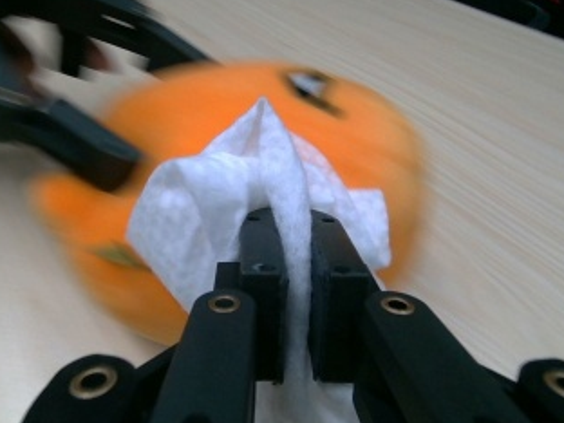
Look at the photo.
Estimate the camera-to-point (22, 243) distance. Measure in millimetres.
185

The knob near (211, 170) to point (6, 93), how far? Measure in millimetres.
Not in the image

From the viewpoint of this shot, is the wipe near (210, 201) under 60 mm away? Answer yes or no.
No

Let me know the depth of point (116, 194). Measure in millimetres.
120

